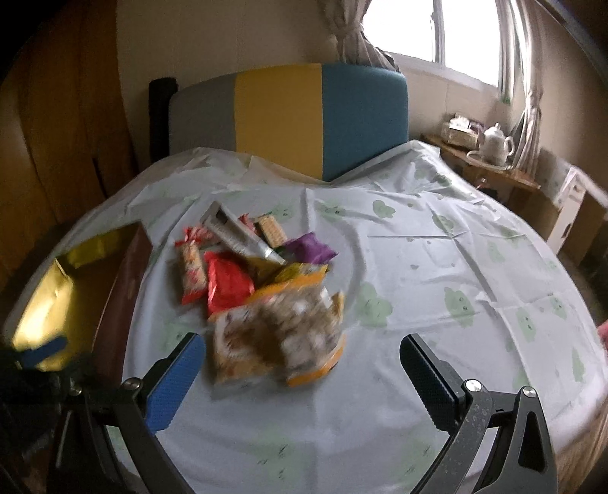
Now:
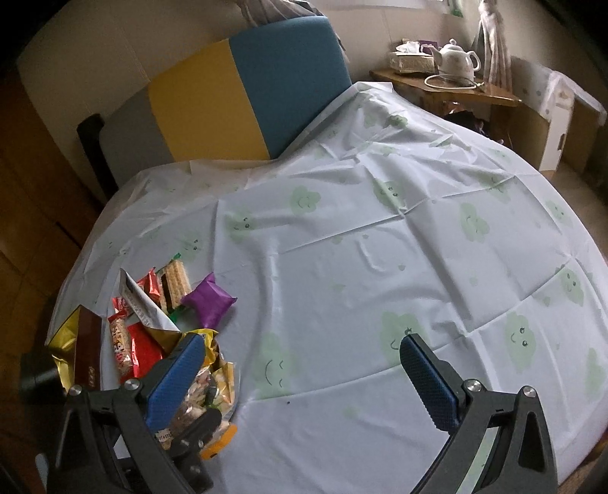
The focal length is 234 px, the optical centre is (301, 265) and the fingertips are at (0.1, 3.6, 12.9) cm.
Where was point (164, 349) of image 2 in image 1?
[259, 275]
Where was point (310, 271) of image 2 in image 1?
[393, 252]
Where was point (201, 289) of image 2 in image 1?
[308, 238]
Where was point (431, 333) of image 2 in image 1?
[474, 304]
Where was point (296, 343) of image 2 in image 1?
[388, 293]
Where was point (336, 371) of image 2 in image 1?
[420, 315]
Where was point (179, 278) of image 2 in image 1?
[276, 228]
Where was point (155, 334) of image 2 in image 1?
[251, 261]
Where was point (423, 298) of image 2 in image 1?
[467, 285]
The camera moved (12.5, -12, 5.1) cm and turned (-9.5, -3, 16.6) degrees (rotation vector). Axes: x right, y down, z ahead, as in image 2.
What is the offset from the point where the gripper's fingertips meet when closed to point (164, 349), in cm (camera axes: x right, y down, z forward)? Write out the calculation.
Same point in image 1: (259, 275)
Lens distortion: too large to triangulate
Depth ≈ 23.0 cm
Right of the camera ≈ -16.3 cm
Down from the camera ≈ 10.0 cm
Offset = (right, down, depth) - fingertips = (-16.3, 10.0, 23.0) - (0.1, 3.6, 12.9) = (-16.4, 6.4, 10.1) cm
Between the fingers? no
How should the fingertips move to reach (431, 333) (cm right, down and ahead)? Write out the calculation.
Same point in image 1: (474, 304)
Lens distortion: too large to triangulate
Depth ≈ 18.3 cm
Right of the camera ≈ 11.8 cm
Down from the camera ≈ 6.2 cm
Offset = (right, down, depth) - fingertips = (11.8, 6.2, 18.3) - (0.1, 3.6, 12.9) = (11.7, 2.6, 5.4) cm
Between the fingers? no
